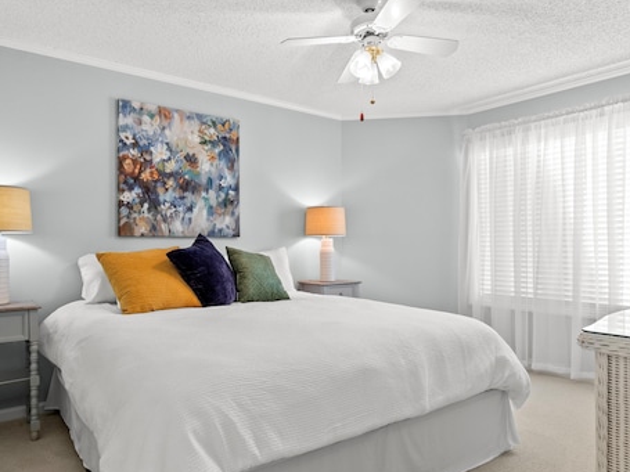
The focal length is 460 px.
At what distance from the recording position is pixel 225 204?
13.3 ft

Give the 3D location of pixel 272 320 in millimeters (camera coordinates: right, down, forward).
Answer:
(-228, 445, 2422)

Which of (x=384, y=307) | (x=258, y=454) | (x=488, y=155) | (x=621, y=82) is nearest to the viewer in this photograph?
(x=258, y=454)

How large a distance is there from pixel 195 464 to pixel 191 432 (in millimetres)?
90

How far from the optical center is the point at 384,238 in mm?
5053

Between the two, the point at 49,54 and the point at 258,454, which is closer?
the point at 258,454

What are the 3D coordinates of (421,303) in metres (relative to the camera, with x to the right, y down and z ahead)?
(1.11, 0.72, 4.94)

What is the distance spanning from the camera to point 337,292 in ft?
14.5

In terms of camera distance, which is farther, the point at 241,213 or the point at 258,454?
the point at 241,213

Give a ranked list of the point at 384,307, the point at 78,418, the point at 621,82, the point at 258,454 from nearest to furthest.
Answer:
the point at 258,454
the point at 78,418
the point at 384,307
the point at 621,82

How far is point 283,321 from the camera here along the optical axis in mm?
2382

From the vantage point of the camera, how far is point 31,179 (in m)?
3.10

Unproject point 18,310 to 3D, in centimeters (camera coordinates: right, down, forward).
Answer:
(-174, 44, 261)

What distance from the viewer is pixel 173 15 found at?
9.08ft

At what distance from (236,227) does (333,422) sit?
2.63 metres

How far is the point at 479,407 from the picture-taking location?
7.96ft

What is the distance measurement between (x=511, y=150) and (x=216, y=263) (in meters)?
3.03

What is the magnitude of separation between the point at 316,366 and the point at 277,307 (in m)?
1.12

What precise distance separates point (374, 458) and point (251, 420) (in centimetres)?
73

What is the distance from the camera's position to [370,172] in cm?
508

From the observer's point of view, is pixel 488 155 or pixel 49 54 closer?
pixel 49 54

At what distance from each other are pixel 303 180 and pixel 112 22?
7.76 ft

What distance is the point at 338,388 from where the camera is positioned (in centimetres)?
180
